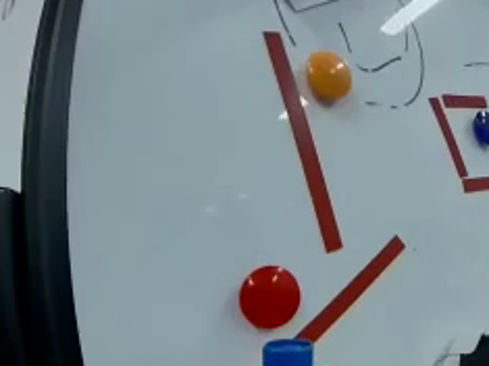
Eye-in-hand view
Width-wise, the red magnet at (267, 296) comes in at 3.0 centimetres.
